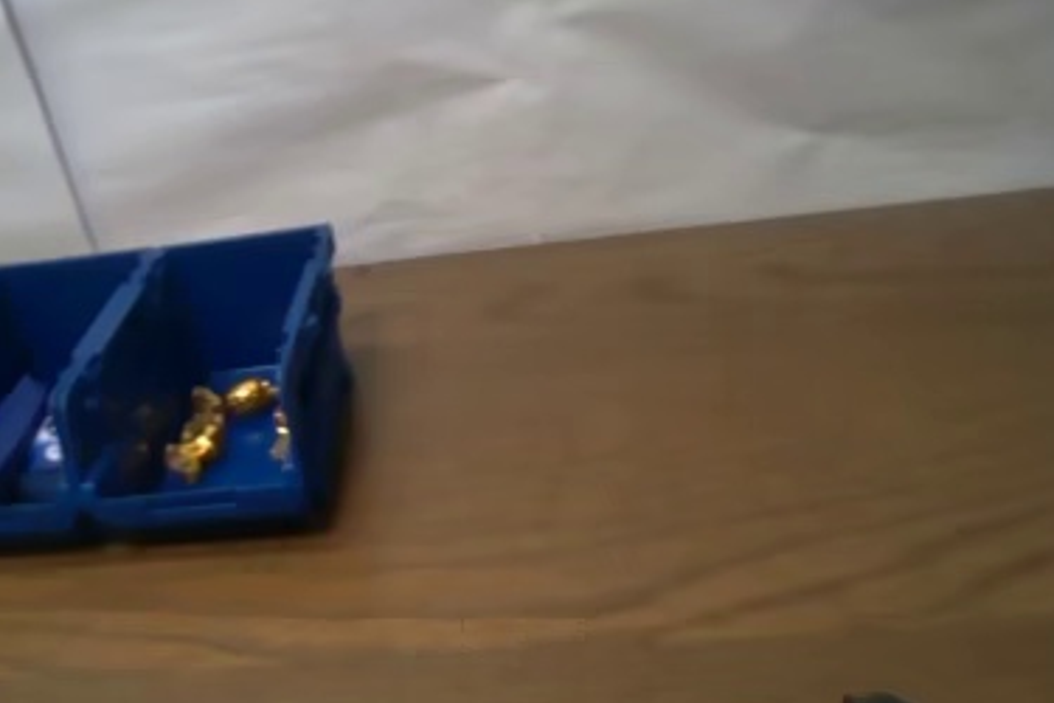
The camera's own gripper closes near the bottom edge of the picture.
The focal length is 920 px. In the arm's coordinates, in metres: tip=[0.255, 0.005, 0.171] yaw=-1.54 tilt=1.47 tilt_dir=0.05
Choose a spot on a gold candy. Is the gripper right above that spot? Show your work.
Gold candy: at (251, 395)
Spot straight below the gripper: below the image
Offset right in the image ≈ -0.120 m
Offset up in the image ≈ 0.341 m
Image right, in the arm's axes = (cos(yaw), sin(yaw)) = (cos(-1.54), sin(-1.54)) = (0.031, -1.000)
Image up, in the arm's axes = (-sin(yaw), cos(yaw)) = (1.000, 0.031)
Move = offset right × image right + offset up × image up = -0.120 × (0.031, -1.000) + 0.341 × (1.000, 0.031) = (0.337, 0.131) m
Target = tip + move = (0.255, 0.005) + (0.337, 0.131) = (0.592, 0.136) m
Length of the move = √(0.337² + 0.131²) = 0.362 m
Lined up (within 0.02 m)? 0.362 ≥ 0.02, so no
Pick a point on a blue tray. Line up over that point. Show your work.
Blue tray: at (119, 330)
Spot straight below the gripper: below the image
Offset right in the image ≈ -0.161 m
Offset up in the image ≈ 0.307 m
Image right, in the arm's axes = (cos(yaw), sin(yaw)) = (cos(-1.54), sin(-1.54)) = (0.031, -1.000)
Image up, in the arm's axes = (-sin(yaw), cos(yaw)) = (1.000, 0.031)
Move = offset right × image right + offset up × image up = -0.161 × (0.031, -1.000) + 0.307 × (1.000, 0.031) = (0.302, 0.171) m
Target = tip + move = (0.255, 0.005) + (0.302, 0.171) = (0.557, 0.176) m
Length of the move = √(0.302² + 0.171²) = 0.347 m
Lined up before the move (within 0.02 m)? 0.347 ≥ 0.02, so no
